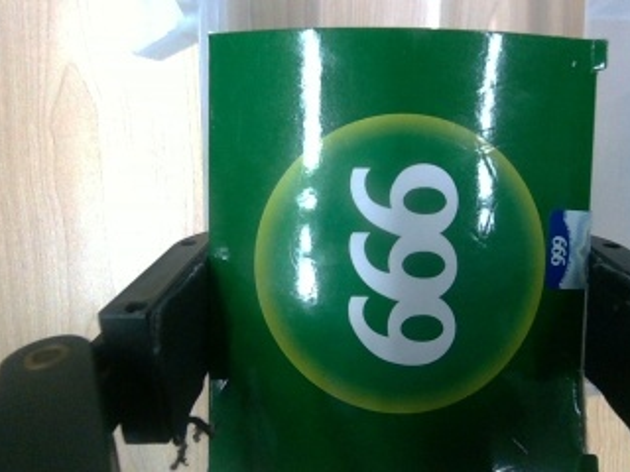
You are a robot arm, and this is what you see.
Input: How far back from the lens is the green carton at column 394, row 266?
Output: 7.1 cm
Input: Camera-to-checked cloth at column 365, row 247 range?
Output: not visible
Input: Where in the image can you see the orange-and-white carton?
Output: not visible
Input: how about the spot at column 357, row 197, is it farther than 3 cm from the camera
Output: yes
